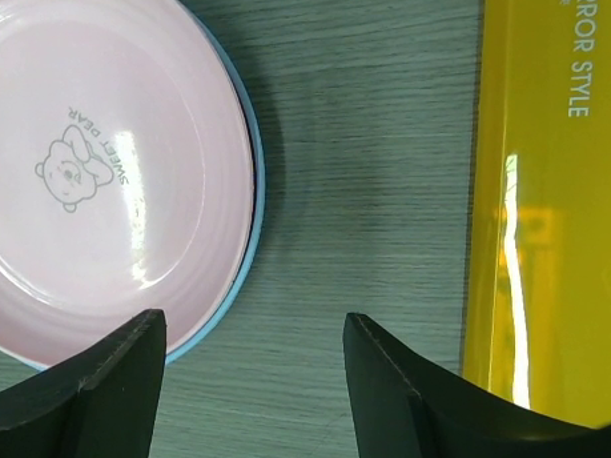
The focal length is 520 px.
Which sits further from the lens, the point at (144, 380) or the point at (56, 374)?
the point at (144, 380)

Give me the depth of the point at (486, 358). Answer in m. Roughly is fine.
0.22 m

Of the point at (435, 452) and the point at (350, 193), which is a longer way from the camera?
the point at (350, 193)

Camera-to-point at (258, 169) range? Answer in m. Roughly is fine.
0.22 m

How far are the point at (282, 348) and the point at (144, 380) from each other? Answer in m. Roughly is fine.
0.14 m

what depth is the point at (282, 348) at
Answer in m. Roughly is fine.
0.26 m

